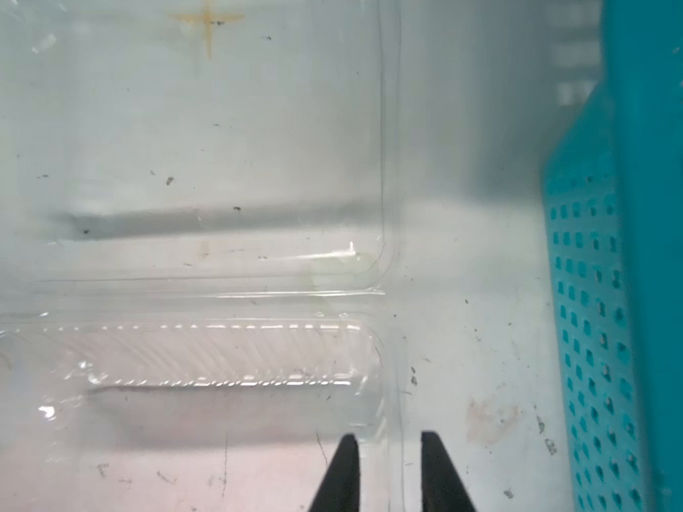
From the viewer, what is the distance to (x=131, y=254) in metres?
0.187

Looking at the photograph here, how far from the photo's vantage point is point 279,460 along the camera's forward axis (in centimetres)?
18.5

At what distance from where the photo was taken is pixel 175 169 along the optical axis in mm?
184

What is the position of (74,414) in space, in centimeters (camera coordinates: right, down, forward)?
(-13.2, 7.4, 19.1)

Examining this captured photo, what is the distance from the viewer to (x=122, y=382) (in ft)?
0.621

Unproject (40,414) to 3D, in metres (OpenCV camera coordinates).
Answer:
(-0.147, 0.073, 0.193)

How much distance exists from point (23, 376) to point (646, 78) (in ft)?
0.905

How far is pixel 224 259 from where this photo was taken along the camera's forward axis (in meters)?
0.184

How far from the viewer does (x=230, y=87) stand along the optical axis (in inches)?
7.10

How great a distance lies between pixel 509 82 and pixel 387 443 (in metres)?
0.187

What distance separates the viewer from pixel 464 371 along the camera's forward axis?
17.7 cm

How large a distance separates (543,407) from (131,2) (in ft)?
0.936

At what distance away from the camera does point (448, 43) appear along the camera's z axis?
6.75 inches

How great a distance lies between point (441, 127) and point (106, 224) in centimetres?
17.4

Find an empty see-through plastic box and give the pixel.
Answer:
[172,144]

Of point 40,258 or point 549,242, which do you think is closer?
point 549,242
